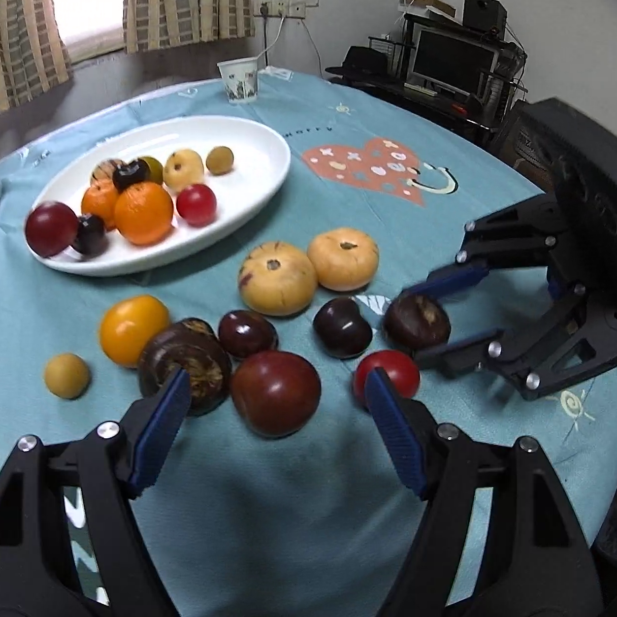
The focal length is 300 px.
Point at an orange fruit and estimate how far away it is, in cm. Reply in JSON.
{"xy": [134, 328], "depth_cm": 13.8}
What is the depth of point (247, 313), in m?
0.152
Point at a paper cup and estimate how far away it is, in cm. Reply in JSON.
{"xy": [239, 80], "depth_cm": 42.1}
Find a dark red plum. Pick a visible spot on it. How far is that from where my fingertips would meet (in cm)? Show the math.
Where the fingertips would meet: at (276, 369), depth ≈ 13.1 cm
Dark red plum: at (276, 393), depth ≈ 11.5 cm
Ahead = object depth - fingertip depth = 11.5 - 13.1 = -1.6 cm
Right of the fingertips ≈ 0.0 cm
Down from the fingertips ≈ 0.6 cm
Straight-line distance = √(ahead² + right² + down²) = √((-1.6)² + 0.0² + 0.6²) = 1.7 cm
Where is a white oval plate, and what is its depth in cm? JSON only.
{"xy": [257, 141], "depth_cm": 28.6}
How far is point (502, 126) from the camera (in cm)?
63.7
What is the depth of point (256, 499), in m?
0.111
